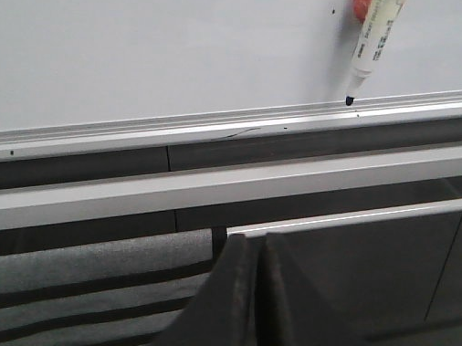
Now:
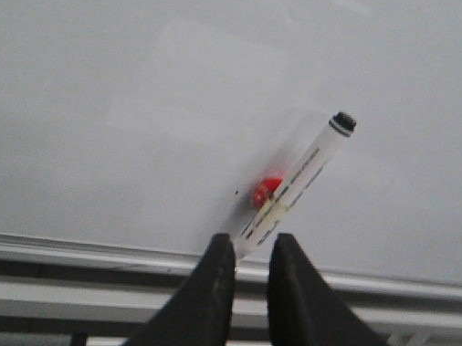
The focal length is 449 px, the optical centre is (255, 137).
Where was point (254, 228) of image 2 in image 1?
[365, 40]
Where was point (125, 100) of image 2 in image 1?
out of view
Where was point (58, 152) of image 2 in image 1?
[131, 9]
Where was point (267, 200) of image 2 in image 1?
out of view
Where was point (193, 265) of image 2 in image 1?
[308, 116]
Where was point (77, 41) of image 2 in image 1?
out of view
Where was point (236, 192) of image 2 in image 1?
[333, 11]
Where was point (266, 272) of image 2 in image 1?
[392, 108]
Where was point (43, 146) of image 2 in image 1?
[114, 5]
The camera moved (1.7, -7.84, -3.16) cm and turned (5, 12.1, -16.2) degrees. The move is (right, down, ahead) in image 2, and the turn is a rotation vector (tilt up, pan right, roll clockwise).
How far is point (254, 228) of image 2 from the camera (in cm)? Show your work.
In image 1: (365, 40)
Lens distortion: small
Without the rotation = (365, 40) rotated by (-5, -12.1, 16.2) degrees = (285, 102)
Parallax in y = 102 - 228 = -126 px
Pixels from centre = 102 - 137 = -35 px
Depth = (focal length × move down - pixels from centre × move ahead) / parallax = (449 × (-7.84) - (-35) × (-3.16)) / (-126) = (-3520.16 - 110.6) / (-126) = -3630.76 / (-126) = 28.8 cm
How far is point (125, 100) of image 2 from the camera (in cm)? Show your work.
In image 1: out of view, so can't triangulate
Depth ≈ 24.9 cm
